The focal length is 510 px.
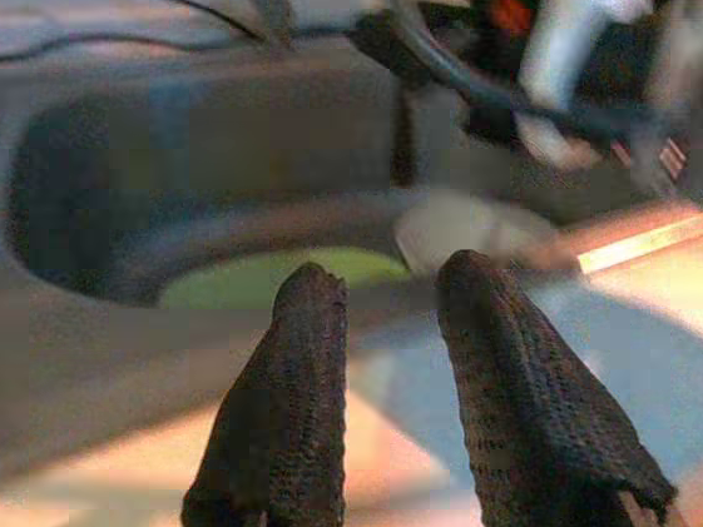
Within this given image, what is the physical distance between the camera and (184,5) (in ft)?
1.575

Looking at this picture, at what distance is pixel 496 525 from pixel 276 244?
46.8 centimetres

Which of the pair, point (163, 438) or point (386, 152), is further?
point (386, 152)

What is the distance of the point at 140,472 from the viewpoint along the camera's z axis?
0.394ft

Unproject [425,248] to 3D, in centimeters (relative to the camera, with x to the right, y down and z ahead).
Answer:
(7.3, -1.4, 49.3)

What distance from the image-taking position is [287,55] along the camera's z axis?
0.498 m

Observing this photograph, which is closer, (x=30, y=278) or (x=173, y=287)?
(x=30, y=278)

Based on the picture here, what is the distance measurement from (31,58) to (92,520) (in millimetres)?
473

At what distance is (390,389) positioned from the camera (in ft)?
0.461

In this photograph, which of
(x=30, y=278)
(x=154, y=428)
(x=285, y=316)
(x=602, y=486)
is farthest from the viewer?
(x=30, y=278)

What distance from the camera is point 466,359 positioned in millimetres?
78

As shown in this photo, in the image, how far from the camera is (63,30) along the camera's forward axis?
0.453 metres

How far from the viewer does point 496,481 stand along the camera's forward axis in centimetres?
6.5

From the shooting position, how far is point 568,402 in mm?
61

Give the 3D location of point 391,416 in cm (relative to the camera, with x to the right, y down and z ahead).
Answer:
(1.1, 4.1, 13.4)

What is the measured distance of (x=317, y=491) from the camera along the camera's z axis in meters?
0.058

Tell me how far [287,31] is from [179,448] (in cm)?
43.8

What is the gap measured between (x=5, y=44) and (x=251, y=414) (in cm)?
51.9

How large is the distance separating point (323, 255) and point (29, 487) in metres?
0.392

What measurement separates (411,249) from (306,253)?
0.105 metres

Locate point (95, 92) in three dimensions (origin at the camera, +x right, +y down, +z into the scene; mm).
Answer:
(-205, -137, 396)

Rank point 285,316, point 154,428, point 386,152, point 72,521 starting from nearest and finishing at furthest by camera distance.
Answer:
point 285,316 → point 72,521 → point 154,428 → point 386,152
